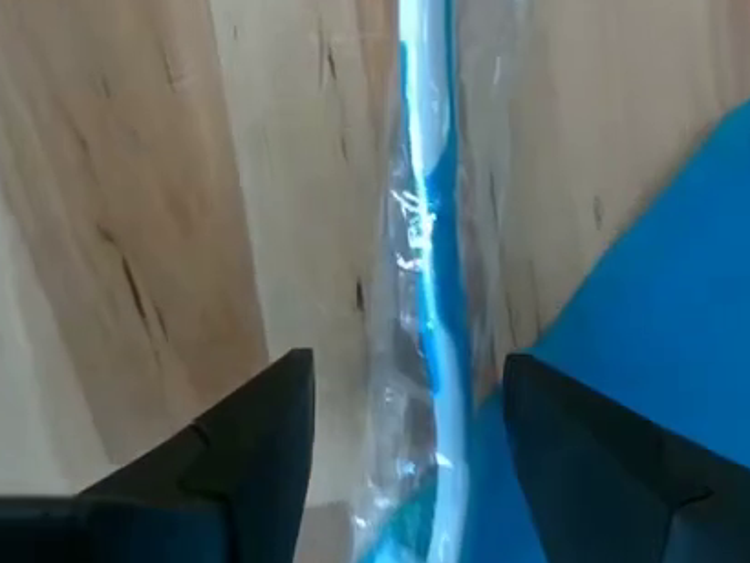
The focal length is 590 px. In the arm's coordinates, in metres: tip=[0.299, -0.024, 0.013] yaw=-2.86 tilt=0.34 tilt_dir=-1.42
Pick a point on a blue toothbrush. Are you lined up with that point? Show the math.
Blue toothbrush: pixel (423, 265)
Going straight down, the gripper lands at: (411, 384)
Error right in the picture ≈ 0.002 m
Error up in the picture ≈ 0.022 m
Picture right, in the arm's axes = (cos(yaw), sin(yaw)) = (cos(-2.86), sin(-2.86)) = (-0.961, -0.278)
Picture up, in the arm's axes = (-sin(yaw), cos(yaw)) = (0.278, -0.961)
Move = error right × picture right + error up × picture up = 0.002 × (-0.961, -0.278) + 0.022 × (0.278, -0.961) = (0.004, -0.022) m
New position = tip + move = (0.299, -0.024) + (0.004, -0.022) = (0.303, -0.046) m
Length of the move = √(0.004² + (-0.022)²) = 0.022 m
Lined up (within 0.02 m)? 0.022 ≥ 0.02, so no
